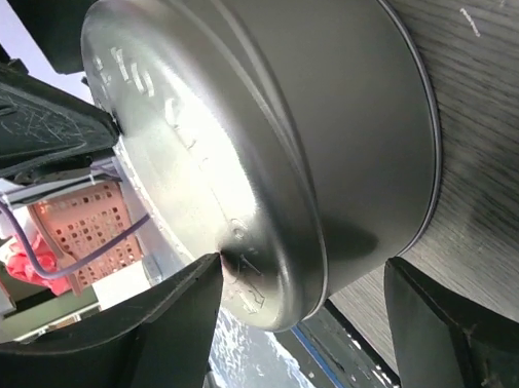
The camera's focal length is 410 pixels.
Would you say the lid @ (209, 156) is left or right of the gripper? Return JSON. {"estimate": "left"}
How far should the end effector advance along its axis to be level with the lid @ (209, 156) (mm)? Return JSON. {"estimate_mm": 5}
